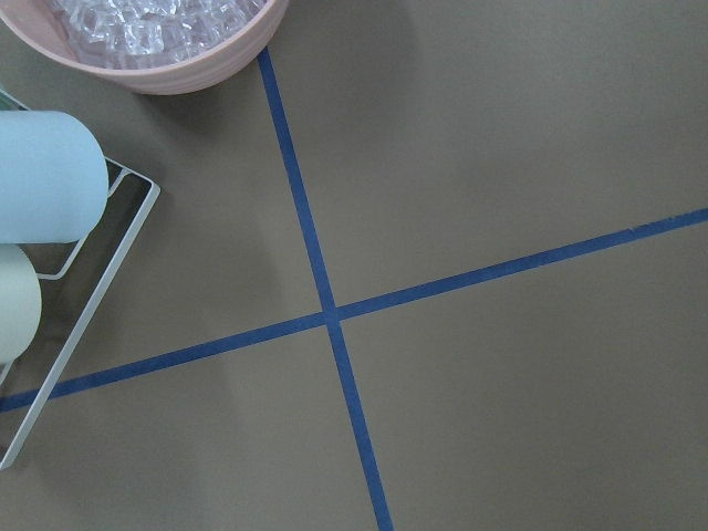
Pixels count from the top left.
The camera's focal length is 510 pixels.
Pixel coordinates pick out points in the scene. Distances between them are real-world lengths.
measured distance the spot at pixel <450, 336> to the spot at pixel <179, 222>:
215 mm
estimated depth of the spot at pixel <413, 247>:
379 mm
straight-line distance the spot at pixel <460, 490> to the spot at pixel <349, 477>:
79 mm
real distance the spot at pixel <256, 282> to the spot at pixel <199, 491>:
151 mm
